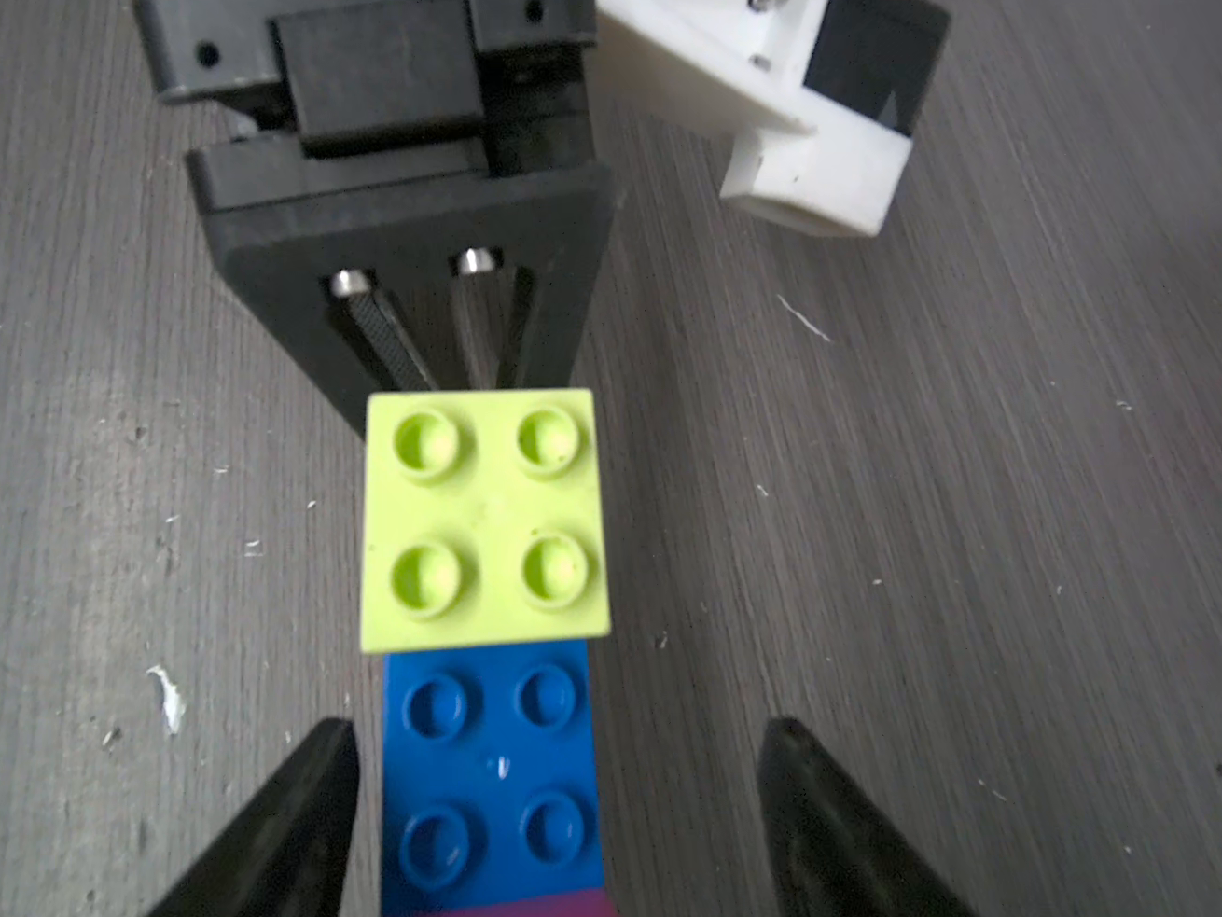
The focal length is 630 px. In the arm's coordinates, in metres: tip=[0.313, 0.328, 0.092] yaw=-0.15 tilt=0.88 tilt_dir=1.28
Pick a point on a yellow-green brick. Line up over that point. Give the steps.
Yellow-green brick: pixel (482, 518)
Where the gripper would land: (578, 748)
Offset right in the picture ~ -0.017 m
Offset up in the picture ~ 0.028 m
Picture right, in the arm's axes = (cos(yaw), sin(yaw)) = (cos(-0.15), sin(-0.15)) = (0.989, -0.149)
Picture up, in the arm's axes = (-sin(yaw), cos(yaw)) = (0.149, 0.989)
Move = offset right * picture right + offset up * picture up = -0.017 * (0.989, -0.149) + 0.028 * (0.149, 0.989) = (-0.013, 0.030) m
New position = tip + move = (0.313, 0.328) + (-0.013, 0.030) = (0.300, 0.358) m
Length of the move = sqrt((-0.013)**2 + 0.030**2) = 0.033 m
Lined up already (within 0.02 m)? 0.033 >= 0.02, so no
